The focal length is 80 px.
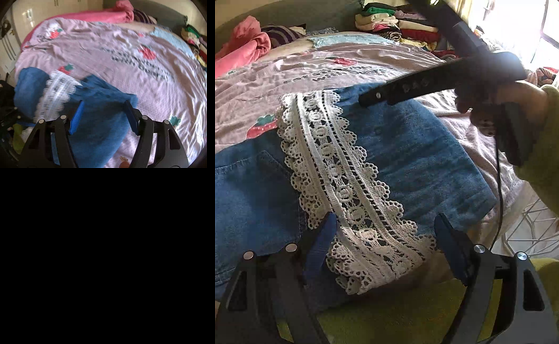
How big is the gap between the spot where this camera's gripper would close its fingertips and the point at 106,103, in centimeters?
1.2

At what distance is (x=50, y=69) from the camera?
218 millimetres

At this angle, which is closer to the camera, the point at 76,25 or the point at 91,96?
the point at 91,96

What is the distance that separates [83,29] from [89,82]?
0.416 m

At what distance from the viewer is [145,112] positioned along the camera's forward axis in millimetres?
127

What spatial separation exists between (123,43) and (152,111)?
26.3 cm

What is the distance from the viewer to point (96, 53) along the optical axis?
244mm

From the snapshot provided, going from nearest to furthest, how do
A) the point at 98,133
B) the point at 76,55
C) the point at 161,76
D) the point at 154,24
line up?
the point at 98,133 < the point at 161,76 < the point at 76,55 < the point at 154,24

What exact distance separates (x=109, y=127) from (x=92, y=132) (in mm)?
25

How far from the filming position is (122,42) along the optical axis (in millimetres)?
289

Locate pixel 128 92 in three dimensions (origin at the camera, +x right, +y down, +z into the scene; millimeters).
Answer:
(51, 20, 156)

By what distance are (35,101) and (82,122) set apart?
0.138 meters

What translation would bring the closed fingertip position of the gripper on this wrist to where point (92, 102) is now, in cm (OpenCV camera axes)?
(-1.8, -0.5, -0.8)

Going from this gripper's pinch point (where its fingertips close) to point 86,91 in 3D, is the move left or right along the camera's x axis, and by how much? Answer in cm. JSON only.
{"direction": "left", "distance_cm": 2.9}

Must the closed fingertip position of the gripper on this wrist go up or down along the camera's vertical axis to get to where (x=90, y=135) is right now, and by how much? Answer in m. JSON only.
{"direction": "down", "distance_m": 0.041}

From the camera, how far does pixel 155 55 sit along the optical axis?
24.4cm

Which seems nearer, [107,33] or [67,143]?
[67,143]

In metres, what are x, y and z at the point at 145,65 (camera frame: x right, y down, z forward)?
(0.121, -0.049, 0.206)

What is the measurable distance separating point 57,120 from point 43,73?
0.176 m

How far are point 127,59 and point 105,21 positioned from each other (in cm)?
61.2

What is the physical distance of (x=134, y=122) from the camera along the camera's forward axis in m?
0.072

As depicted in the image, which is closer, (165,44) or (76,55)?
(76,55)

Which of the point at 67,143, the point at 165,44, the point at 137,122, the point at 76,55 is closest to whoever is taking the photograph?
the point at 67,143

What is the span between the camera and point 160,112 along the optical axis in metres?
0.123

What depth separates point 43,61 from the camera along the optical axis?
0.830 feet

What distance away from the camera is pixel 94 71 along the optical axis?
0.196 m

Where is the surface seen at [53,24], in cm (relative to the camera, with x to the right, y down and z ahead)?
(-37.3, -42.5, 38.1)
